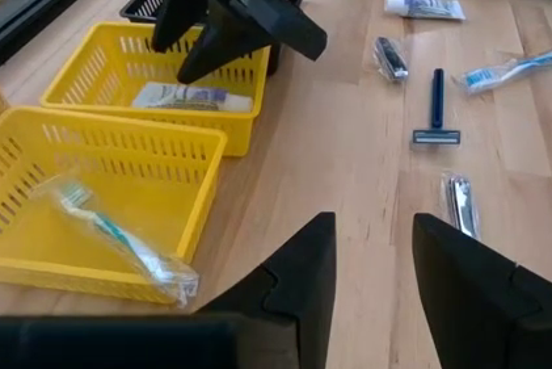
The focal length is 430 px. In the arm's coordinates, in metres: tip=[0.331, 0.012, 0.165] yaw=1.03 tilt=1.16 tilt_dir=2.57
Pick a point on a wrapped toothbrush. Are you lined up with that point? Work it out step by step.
Wrapped toothbrush: at (112, 233)
Spot straight below the gripper: below the image
Error right in the image: about -0.129 m
Error up in the image: about 0.077 m
Image right, in the arm's axes = (cos(yaw), sin(yaw)) = (cos(1.03), sin(1.03)) = (0.515, 0.857)
Image up, in the arm's axes = (-sin(yaw), cos(yaw)) = (-0.857, 0.515)
Move = error right * image right + error up * image up = -0.129 * (0.515, 0.857) + 0.077 * (-0.857, 0.515) = (-0.132, -0.071) m
Goal = tip + move = (0.331, 0.012) + (-0.132, -0.071) = (0.199, -0.059) m
Distance to move = sqrt((-0.132)^2 + (-0.071)^2) = 0.150 m
Lined up (within 0.02 m)? 0.150 >= 0.02, so no
